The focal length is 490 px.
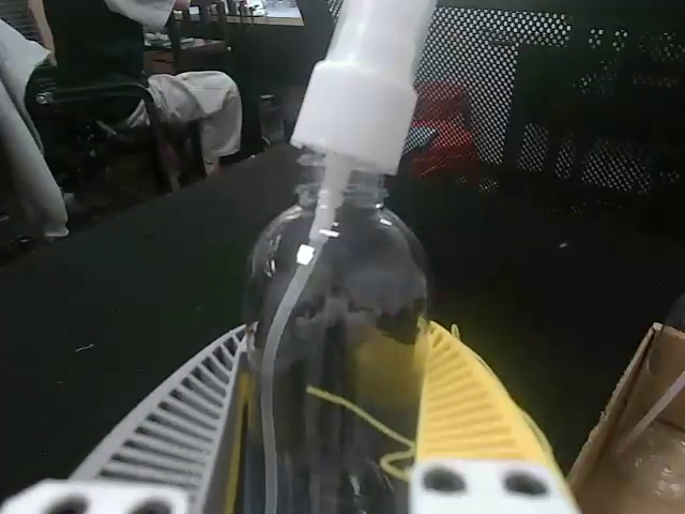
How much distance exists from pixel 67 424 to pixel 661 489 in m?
0.286

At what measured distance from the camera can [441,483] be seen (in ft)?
0.250

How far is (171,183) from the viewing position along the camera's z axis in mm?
1888

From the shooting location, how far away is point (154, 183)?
1.863 m

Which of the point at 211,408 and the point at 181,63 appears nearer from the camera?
the point at 211,408

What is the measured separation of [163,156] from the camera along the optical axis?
1821 mm

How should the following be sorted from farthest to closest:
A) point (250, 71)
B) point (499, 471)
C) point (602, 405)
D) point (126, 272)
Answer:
point (250, 71) > point (126, 272) > point (602, 405) > point (499, 471)

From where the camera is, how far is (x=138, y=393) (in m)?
0.270

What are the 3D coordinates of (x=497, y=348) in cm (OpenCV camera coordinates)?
(9.9, 5.8, 28.9)

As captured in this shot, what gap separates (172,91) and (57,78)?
1.209 ft

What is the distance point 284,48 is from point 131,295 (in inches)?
75.72

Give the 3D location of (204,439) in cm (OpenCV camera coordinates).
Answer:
(-2.3, 3.4, 8.9)

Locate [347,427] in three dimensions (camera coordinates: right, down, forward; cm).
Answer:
(0.3, 3.6, 10.0)

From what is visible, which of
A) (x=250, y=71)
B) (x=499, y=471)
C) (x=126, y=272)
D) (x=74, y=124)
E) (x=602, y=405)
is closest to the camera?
(x=499, y=471)

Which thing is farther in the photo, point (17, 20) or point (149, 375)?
point (17, 20)

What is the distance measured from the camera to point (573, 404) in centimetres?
25.3

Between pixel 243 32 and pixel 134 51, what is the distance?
22.40 inches

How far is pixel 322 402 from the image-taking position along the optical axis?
0.325 ft

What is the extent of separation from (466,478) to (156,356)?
0.255m

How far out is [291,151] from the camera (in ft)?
1.903

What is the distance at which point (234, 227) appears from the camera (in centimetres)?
42.6

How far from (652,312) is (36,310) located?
16.12 inches

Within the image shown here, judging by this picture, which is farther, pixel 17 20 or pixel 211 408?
pixel 17 20
